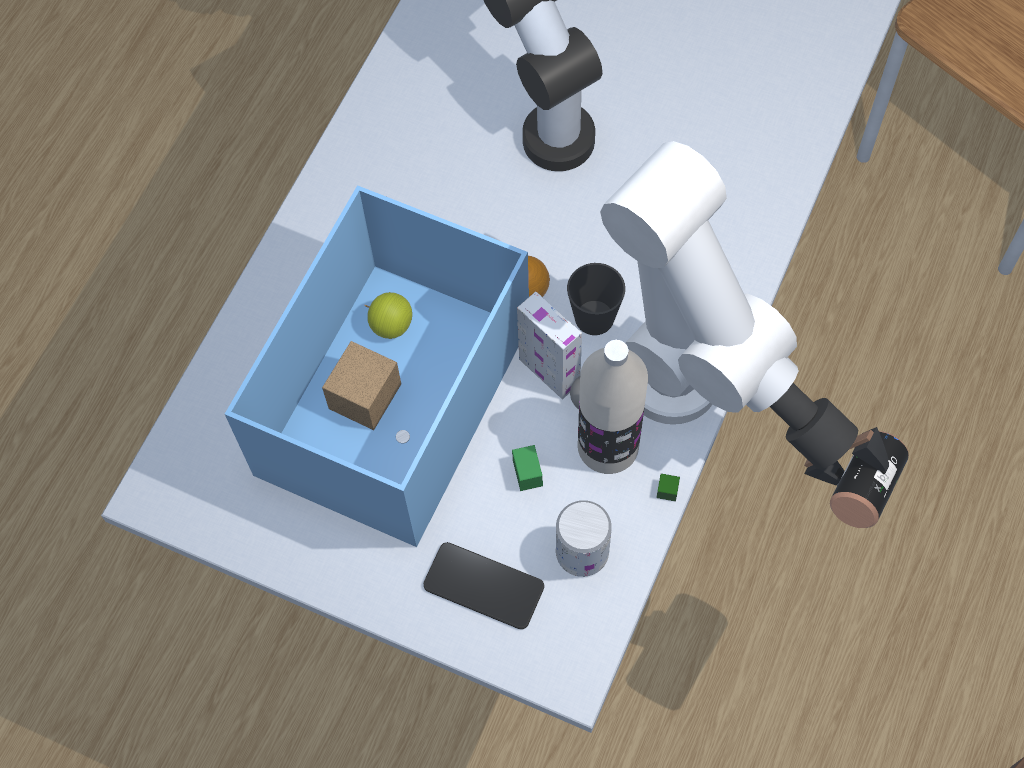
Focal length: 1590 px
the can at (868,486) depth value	2.04 meters.
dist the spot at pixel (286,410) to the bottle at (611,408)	0.50 meters.
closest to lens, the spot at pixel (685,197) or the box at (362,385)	The spot at pixel (685,197).
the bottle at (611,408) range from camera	2.05 meters.
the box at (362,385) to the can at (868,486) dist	0.71 meters.
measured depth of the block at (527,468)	2.22 meters.
